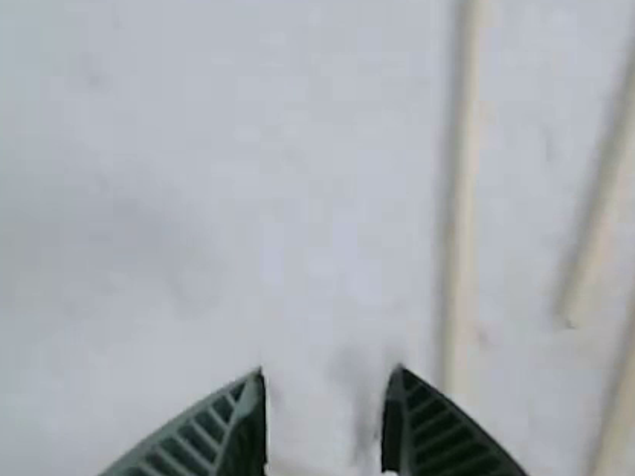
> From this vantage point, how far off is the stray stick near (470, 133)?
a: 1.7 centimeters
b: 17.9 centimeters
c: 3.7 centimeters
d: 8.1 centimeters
b
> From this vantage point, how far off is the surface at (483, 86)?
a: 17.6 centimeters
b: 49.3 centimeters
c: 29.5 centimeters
a
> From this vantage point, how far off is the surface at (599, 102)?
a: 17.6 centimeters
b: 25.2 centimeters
a
